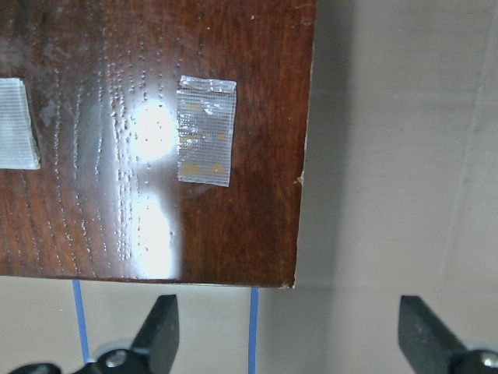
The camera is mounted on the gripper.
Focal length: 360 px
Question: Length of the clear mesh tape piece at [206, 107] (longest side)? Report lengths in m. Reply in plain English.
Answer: The true length of the clear mesh tape piece at [206, 107], not its pixel size, is 0.058 metres.

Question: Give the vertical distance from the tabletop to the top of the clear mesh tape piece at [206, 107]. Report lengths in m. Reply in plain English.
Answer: Measured up from the tabletop, the highest point of the clear mesh tape piece at [206, 107] is at 0.202 metres.

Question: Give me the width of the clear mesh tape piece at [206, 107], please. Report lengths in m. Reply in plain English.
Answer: The clear mesh tape piece at [206, 107] is roughly 0.031 metres across.

